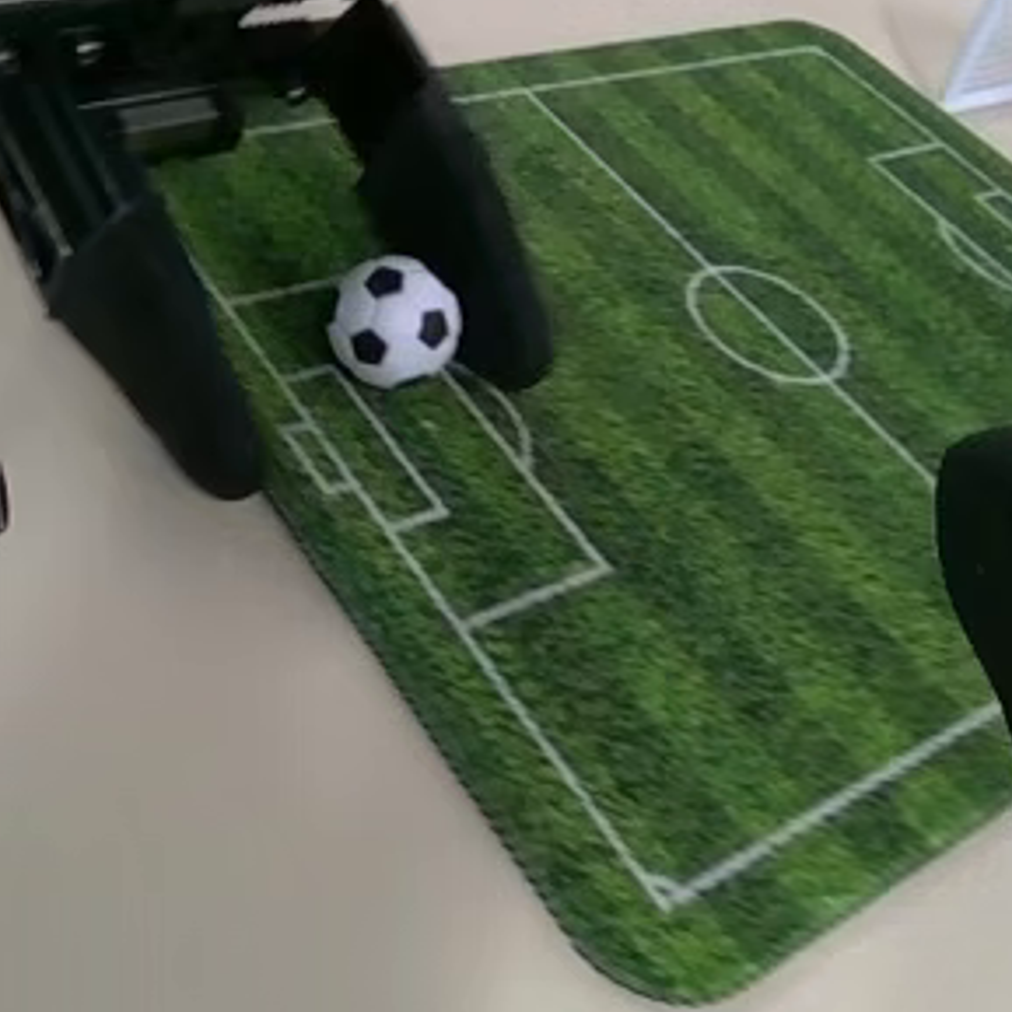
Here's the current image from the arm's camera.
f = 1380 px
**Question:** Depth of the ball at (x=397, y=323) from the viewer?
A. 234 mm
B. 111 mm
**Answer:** A. 234 mm

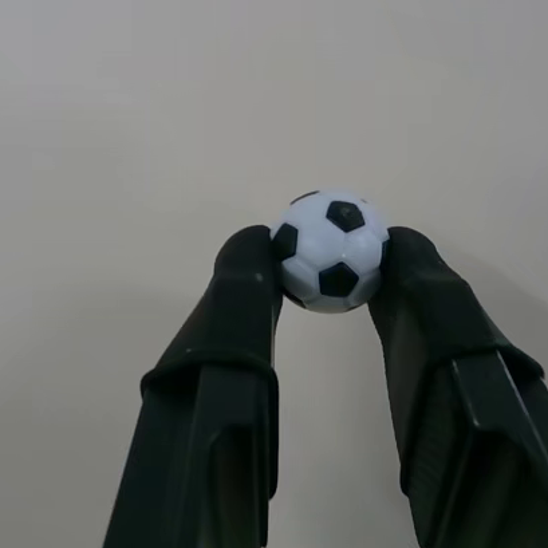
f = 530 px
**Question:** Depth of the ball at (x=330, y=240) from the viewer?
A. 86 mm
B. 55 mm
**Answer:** A. 86 mm

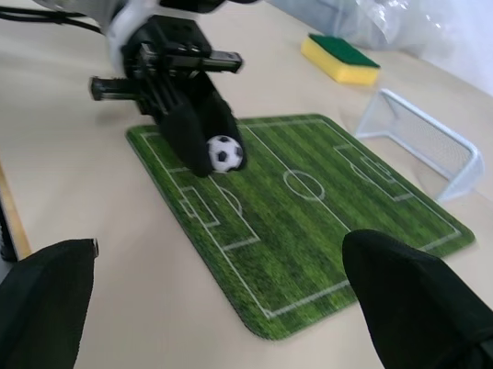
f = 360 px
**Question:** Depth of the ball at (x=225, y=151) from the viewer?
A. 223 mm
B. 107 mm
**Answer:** A. 223 mm

